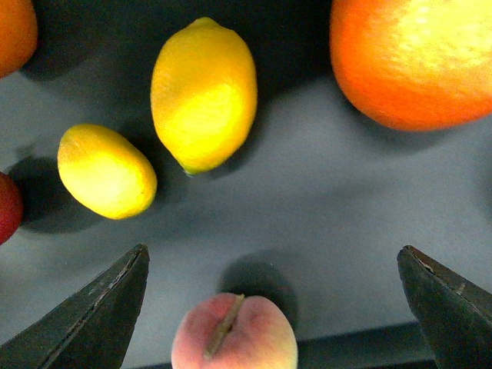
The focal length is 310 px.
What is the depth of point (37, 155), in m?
0.266
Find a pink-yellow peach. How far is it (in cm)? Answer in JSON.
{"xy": [234, 334], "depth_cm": 18.1}
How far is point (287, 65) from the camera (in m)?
0.196
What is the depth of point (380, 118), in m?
0.144
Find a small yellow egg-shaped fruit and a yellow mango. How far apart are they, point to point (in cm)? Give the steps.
Small yellow egg-shaped fruit: pixel (106, 171), depth ≈ 20.1 cm
Yellow mango: pixel (204, 92), depth ≈ 16.3 cm
Gap across the image ≈ 8.0 cm
Depth gap = 20.1 - 16.3 = 3.8 cm
Total distance = sqrt(gap across the image^2 + depth gap^2) = sqrt(8.0^2 + 3.8^2) = 8.9 cm
